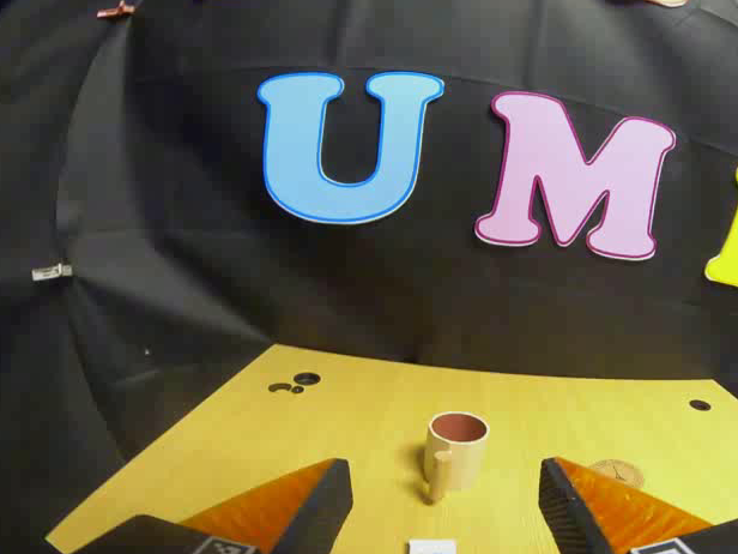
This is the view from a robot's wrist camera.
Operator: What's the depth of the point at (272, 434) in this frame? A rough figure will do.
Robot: 50 centimeters
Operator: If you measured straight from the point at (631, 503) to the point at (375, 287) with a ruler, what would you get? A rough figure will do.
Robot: 64 centimeters
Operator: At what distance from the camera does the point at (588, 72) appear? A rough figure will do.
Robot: 49 centimeters
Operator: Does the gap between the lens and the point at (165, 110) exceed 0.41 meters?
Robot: Yes
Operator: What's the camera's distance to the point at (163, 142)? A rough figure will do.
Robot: 68 centimeters
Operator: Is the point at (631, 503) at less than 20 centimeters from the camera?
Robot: Yes
